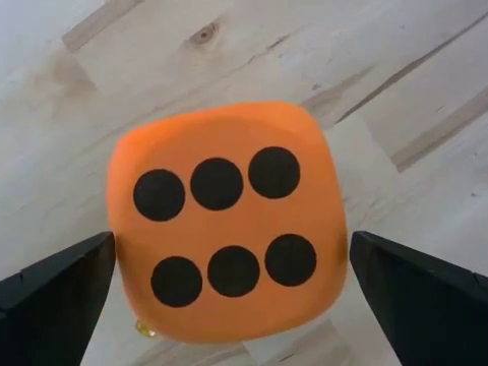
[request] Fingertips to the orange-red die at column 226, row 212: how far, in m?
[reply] 0.012 m.
